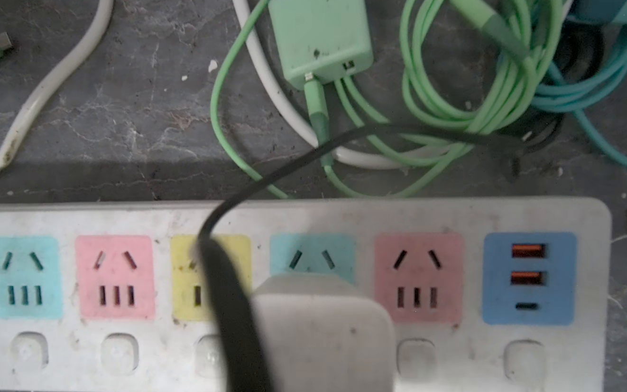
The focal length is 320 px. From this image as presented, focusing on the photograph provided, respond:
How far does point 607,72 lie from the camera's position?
0.139m

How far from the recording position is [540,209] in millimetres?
123

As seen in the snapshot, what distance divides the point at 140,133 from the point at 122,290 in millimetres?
81

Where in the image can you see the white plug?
(329, 331)

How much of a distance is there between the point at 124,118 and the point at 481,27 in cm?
17.7

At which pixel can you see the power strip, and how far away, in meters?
[561, 370], 0.122 meters

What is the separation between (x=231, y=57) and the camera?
0.168 metres

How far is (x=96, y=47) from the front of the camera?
178 millimetres

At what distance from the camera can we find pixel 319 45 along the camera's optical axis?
0.143 meters

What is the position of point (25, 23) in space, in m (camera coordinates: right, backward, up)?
(-0.160, -0.182, 0.089)

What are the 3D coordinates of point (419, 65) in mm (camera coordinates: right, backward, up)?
(46, -146, 53)

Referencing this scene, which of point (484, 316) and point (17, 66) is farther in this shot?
point (17, 66)

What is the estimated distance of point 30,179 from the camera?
0.571ft

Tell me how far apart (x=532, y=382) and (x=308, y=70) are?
0.495ft

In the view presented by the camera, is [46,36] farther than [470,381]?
Yes

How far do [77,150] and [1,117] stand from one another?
49 mm

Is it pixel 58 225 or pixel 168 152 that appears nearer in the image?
pixel 58 225

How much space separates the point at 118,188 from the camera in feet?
0.559

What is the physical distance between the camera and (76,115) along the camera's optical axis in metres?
0.175
